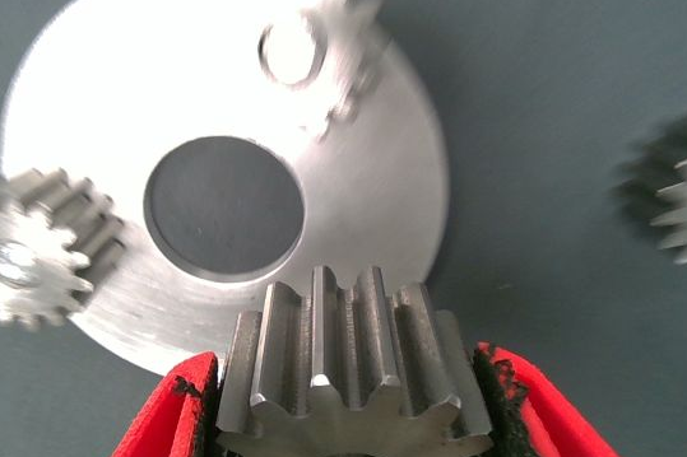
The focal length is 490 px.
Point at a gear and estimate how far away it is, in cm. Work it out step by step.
Pixel: (351, 421)
Endpoints: (221, 405), (483, 405)
Span in pixels = 483 - 221 = 262 px
Physical span ≈ 4.2 cm
Distance from the camera = focal length · physical span / span in pixels = 490 · 4.2 / 262 = 7.9 cm
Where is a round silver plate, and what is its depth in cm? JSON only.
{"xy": [144, 69], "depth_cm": 12.9}
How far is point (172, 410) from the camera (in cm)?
7.7
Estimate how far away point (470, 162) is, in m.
0.147
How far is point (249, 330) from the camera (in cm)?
8.9
